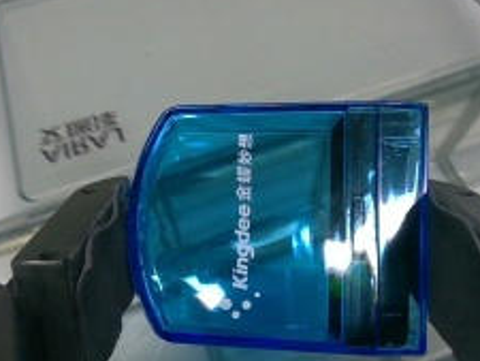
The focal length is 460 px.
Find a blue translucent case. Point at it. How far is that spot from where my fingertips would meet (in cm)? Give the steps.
Where the fingertips would meet: pixel (281, 257), depth ≈ 11.2 cm
Blue translucent case: pixel (278, 186), depth ≈ 9.5 cm
Ahead = object depth - fingertip depth = 9.5 - 11.2 = -1.7 cm
Right of the fingertips ≈ -0.2 cm
Down from the fingertips ≈ -1.5 cm
Distance = √(ahead² + right² + down²) = √((-1.7)² + (-0.2)² + (-1.5)²) = 2.3 cm
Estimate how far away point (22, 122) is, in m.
0.169
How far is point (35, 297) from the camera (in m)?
0.075
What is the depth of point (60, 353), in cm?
7.8
